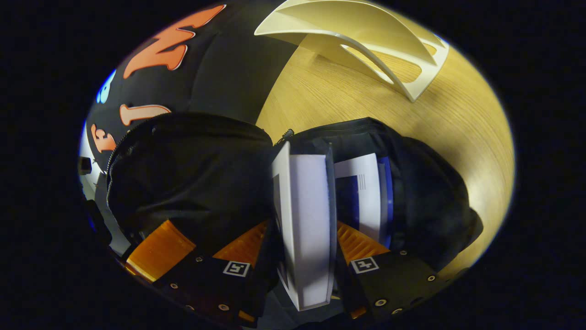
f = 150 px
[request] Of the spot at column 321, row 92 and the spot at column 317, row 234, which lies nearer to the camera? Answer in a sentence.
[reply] The spot at column 317, row 234 is closer to the camera.
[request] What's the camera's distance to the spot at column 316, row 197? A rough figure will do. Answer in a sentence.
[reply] It's 0.09 m away.
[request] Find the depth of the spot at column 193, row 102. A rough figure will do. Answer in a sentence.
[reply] That's 0.41 m.
